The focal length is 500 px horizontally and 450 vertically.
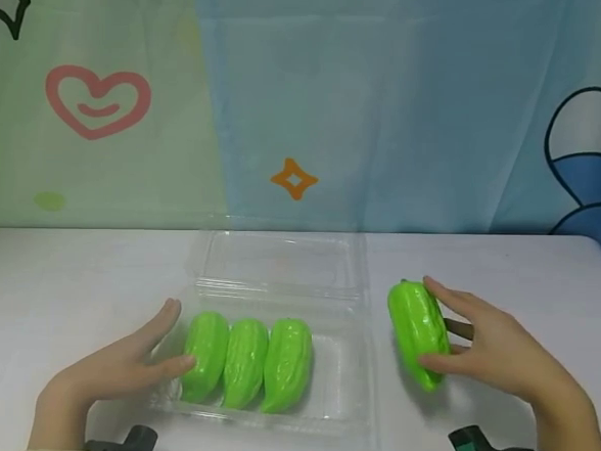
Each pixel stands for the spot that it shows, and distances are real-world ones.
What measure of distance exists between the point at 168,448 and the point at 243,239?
32.7 centimetres

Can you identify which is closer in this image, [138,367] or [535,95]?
[138,367]

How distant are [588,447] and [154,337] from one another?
0.380m

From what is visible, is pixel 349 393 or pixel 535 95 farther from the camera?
pixel 535 95

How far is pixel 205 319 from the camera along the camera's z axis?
22.20 inches

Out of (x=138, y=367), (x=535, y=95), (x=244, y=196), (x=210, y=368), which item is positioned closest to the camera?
(x=138, y=367)

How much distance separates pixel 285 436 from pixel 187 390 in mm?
115

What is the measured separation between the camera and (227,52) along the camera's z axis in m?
0.556

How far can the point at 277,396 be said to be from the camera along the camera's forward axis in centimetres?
50.7

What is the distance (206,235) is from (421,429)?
38.6 centimetres

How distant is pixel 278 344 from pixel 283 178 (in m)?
0.254

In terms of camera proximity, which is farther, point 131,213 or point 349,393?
point 131,213

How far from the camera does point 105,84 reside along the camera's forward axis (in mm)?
571

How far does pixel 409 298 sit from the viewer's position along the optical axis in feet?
1.758

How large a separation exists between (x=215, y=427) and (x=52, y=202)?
425 millimetres

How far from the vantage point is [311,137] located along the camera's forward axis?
2.105 feet

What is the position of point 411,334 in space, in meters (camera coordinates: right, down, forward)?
(0.108, 0.121, 0.518)

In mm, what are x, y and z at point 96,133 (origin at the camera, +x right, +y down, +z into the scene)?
(-261, -132, 623)

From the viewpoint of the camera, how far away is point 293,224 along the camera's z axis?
0.758 meters

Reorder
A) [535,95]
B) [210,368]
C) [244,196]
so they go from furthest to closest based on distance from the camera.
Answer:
[244,196] → [535,95] → [210,368]

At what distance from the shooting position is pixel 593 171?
0.741 meters

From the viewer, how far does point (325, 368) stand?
1.893 feet

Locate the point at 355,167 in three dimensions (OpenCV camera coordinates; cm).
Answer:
(6.9, -8.3, 67.6)
